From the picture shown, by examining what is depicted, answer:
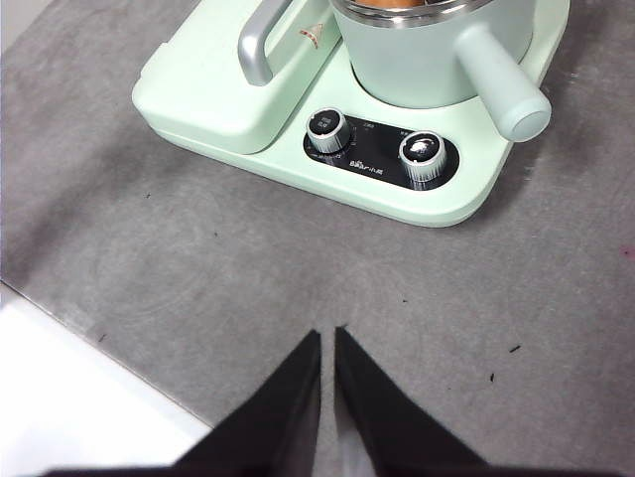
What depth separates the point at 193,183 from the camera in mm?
479

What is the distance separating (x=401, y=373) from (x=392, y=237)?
0.113m

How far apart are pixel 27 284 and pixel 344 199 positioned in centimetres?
36.5

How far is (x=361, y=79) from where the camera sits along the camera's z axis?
37.5cm

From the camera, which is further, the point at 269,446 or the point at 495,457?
the point at 495,457

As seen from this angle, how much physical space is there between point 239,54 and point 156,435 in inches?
12.46

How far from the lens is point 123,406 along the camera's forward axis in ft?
1.259

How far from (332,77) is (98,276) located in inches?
12.04

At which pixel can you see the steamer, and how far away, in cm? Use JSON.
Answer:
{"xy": [437, 55], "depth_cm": 31.2}

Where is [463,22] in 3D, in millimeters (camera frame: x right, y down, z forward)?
(90, -139, 291)

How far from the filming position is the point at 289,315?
1.237 ft

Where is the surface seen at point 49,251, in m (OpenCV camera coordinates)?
(-0.305, 0.016, 0.496)

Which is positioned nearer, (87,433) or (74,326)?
(87,433)

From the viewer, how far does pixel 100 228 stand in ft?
1.606

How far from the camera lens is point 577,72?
0.400 m

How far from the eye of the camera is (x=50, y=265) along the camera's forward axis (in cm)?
48.6

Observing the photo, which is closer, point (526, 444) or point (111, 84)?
point (526, 444)

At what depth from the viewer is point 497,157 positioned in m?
0.325
